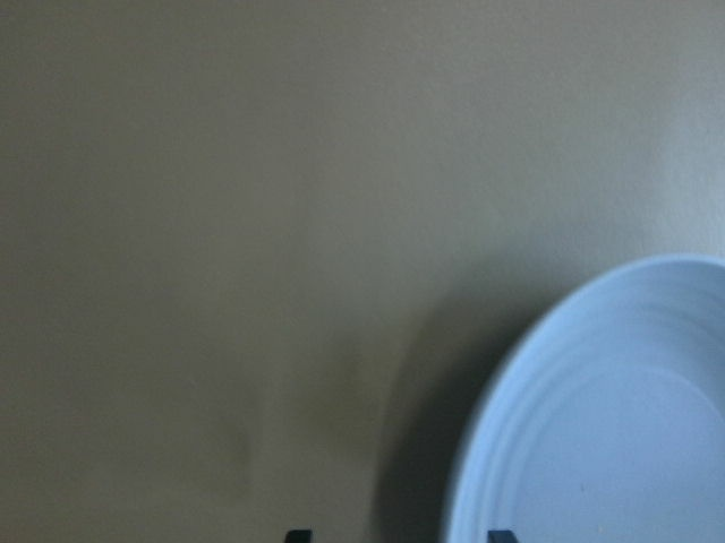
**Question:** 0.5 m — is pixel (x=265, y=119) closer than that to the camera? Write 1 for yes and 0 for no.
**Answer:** 1

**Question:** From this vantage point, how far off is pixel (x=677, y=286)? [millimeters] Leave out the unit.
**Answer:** 213

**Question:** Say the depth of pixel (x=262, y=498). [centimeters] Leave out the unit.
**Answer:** 17.4

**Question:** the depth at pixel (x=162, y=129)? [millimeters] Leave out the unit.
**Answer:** 171

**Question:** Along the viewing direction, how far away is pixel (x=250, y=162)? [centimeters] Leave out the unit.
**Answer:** 18.0

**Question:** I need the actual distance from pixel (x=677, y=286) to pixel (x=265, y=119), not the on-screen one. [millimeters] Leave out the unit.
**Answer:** 174

